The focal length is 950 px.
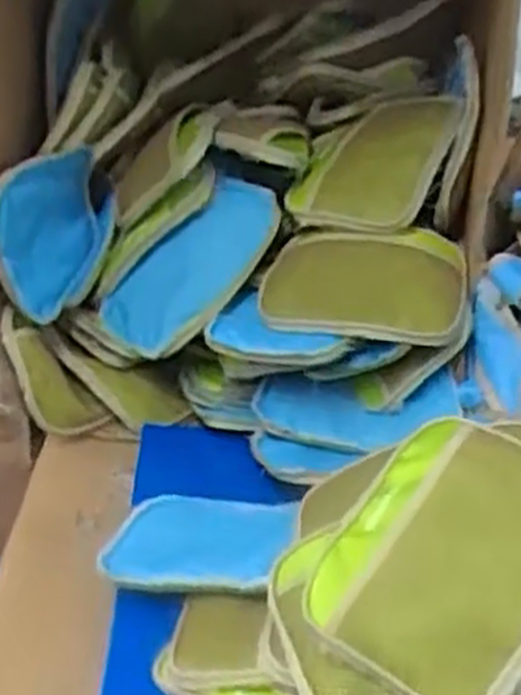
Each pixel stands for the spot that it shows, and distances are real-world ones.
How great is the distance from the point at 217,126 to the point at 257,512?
0.381m

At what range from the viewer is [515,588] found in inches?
21.63

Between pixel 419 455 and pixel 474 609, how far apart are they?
11.4 cm

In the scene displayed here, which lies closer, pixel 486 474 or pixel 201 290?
pixel 486 474

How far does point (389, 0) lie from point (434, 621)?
71.4cm

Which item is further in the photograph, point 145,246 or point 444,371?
point 145,246

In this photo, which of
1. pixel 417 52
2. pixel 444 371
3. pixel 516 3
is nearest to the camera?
pixel 444 371

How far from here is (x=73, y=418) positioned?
90.6cm

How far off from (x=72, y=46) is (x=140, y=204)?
0.207 metres

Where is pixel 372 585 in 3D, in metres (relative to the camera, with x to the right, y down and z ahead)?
(0.067, 0.143, 0.564)

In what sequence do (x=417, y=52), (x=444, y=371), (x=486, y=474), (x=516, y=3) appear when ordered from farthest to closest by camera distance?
1. (x=417, y=52)
2. (x=516, y=3)
3. (x=444, y=371)
4. (x=486, y=474)

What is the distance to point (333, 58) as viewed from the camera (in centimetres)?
103.6

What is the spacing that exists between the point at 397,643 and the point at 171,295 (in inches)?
18.94

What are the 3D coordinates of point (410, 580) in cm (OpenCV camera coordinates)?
(9.0, 14.0, 56.4)

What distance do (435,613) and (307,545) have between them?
101 mm

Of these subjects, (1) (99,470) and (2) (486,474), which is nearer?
(2) (486,474)

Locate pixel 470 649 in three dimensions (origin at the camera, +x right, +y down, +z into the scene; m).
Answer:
(0.118, 0.170, 0.524)

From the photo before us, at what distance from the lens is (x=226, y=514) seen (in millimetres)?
775

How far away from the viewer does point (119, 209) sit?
97.0cm

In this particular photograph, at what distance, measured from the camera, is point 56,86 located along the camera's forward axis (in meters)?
1.004

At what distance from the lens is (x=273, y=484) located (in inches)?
31.27

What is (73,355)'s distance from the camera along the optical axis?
92.7 centimetres

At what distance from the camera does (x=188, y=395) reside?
93.4 centimetres
